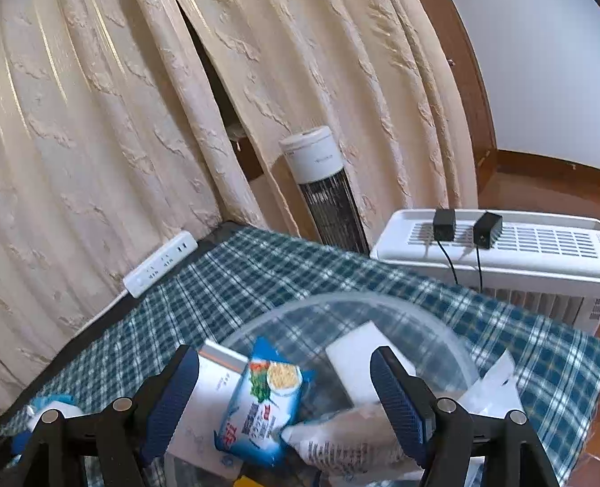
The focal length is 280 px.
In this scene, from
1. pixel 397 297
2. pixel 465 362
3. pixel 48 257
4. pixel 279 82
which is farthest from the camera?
pixel 279 82

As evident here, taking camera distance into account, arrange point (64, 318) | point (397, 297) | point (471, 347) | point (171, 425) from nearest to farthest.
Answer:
point (171, 425) < point (471, 347) < point (397, 297) < point (64, 318)

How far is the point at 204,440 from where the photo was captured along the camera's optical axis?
0.147m

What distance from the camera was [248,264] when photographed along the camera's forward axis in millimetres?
414

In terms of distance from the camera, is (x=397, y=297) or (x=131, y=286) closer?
(x=397, y=297)

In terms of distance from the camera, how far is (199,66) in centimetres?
46.3

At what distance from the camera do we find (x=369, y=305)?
21.7 cm

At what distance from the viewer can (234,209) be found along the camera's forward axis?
59.1 cm

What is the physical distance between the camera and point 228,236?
0.558 m

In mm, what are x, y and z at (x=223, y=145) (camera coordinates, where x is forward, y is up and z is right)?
(523, 203, -151)

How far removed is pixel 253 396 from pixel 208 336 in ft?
0.505

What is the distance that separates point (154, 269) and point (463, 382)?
22.49 inches

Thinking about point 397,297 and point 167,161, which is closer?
point 397,297

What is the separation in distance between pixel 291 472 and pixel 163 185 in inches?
21.78

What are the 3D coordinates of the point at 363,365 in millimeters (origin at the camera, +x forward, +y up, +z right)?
(171, -82, 45)

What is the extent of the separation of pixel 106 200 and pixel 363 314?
0.530 meters

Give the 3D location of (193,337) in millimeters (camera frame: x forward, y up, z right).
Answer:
(313, -116, -134)

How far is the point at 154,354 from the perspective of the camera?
1.024 ft

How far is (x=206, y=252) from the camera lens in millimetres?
537

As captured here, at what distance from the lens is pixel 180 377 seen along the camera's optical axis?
0.086 m

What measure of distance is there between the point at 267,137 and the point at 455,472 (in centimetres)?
66.3

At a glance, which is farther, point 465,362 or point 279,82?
point 279,82

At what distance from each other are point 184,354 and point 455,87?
1264 mm
